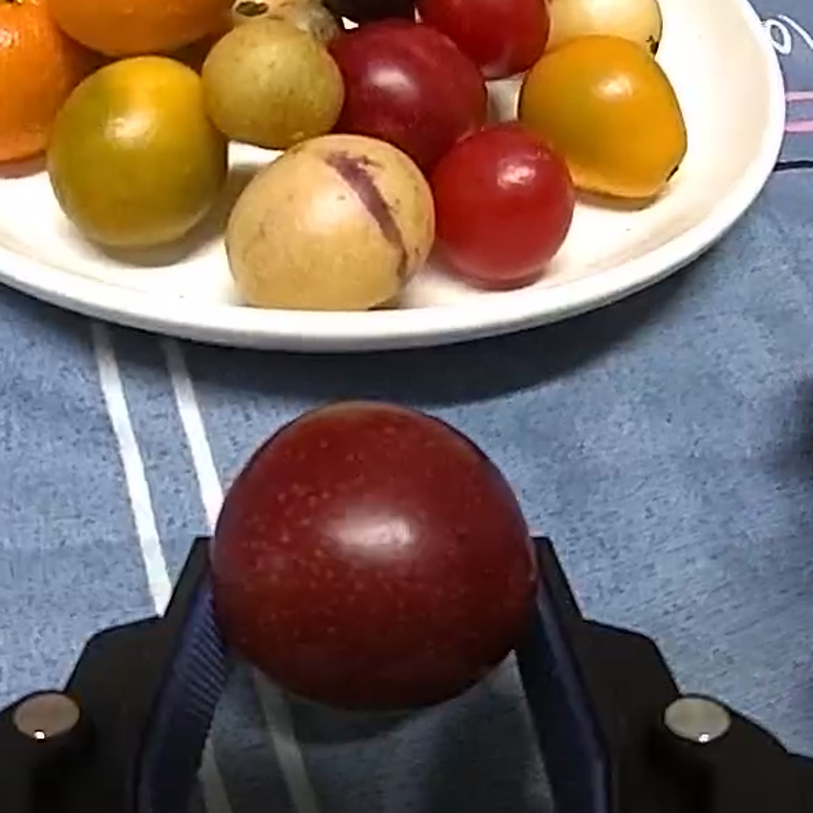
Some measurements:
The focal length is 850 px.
1. For the longest reach from an image edge to the white plate at (714, 157), should the arm enter from the right or left edge?
left
2. Would the white plate at (714, 157) be left of centre in a horizontally flipped copy of this image?
yes
